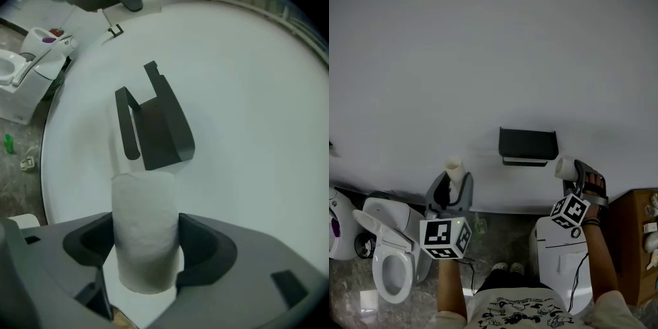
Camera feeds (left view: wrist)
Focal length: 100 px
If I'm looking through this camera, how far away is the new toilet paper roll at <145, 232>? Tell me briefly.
Somewhere near 0.067 m.
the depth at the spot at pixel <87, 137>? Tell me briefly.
0.269 m, roughly.
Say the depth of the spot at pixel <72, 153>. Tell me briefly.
Approximately 0.289 m.
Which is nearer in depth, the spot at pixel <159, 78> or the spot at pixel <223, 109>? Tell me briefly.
the spot at pixel <159, 78>
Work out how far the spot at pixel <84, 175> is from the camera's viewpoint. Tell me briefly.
Estimated at 0.256 m.
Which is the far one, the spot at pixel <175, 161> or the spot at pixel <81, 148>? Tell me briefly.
Looks like the spot at pixel <81, 148>.
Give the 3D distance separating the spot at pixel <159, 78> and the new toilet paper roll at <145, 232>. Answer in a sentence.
It's about 0.179 m.
